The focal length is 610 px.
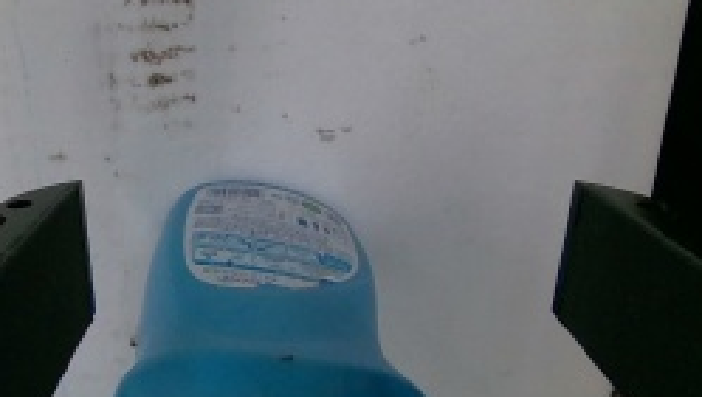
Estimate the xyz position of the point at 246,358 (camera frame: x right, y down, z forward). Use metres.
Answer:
(-0.025, 0.038, 0.142)

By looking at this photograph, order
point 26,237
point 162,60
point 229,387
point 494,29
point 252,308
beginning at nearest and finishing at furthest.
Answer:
point 26,237, point 229,387, point 252,308, point 162,60, point 494,29

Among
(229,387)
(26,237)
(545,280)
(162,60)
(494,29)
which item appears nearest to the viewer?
(26,237)

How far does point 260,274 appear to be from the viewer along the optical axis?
0.199m

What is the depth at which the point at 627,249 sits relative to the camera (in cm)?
9.5

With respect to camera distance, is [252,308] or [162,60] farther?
[162,60]

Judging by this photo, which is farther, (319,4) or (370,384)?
(319,4)

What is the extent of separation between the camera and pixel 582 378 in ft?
1.160

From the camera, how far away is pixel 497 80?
295mm

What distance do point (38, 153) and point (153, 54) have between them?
7.2 centimetres

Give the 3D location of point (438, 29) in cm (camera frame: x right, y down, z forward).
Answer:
(3.8, -7.6, 28.4)

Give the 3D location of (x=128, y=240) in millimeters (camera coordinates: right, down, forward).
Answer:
(-110, 21, 290)

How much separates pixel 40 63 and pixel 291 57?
11.3cm

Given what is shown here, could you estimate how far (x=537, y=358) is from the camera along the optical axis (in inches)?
13.59

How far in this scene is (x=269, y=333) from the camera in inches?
6.36

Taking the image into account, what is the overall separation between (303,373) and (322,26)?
177mm

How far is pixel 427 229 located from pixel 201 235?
0.129 m

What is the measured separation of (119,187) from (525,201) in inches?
7.82

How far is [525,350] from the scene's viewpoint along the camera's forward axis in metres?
0.342

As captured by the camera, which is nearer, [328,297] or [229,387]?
[229,387]

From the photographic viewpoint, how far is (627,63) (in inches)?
11.94

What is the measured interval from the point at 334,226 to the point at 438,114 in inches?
2.95

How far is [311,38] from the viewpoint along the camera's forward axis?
276mm
